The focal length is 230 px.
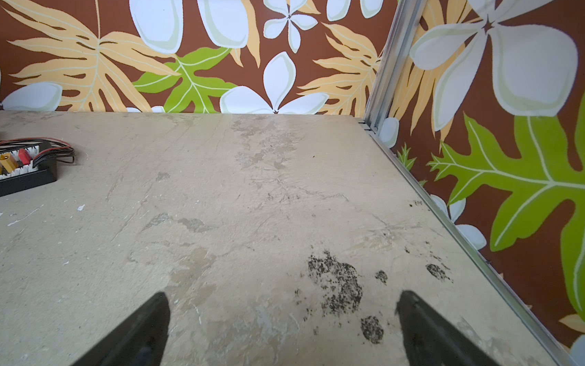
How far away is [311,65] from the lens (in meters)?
0.45

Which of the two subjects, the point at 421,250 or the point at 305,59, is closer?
the point at 421,250

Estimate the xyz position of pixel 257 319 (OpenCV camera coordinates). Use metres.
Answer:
(-0.029, 0.101, 0.189)

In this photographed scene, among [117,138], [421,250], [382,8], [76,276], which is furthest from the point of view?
[382,8]

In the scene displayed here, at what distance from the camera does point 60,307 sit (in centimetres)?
17.4

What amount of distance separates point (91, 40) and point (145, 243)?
0.36 meters

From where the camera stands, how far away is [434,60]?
1.270ft

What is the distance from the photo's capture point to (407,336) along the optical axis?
8.9 cm

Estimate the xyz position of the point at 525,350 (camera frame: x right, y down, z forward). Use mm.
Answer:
(187, 125, 201)

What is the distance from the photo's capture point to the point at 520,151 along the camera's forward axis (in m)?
0.28

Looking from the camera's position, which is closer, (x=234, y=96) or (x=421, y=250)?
(x=421, y=250)

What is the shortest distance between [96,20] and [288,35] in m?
0.31

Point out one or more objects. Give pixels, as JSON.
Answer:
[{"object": "metal edge rail", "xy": [422, 190]}]

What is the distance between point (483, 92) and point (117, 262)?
46.0 centimetres

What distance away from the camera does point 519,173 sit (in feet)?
0.92

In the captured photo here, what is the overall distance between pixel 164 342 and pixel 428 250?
260 mm

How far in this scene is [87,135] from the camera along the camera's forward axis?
338 millimetres

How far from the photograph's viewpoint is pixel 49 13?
33.0 centimetres
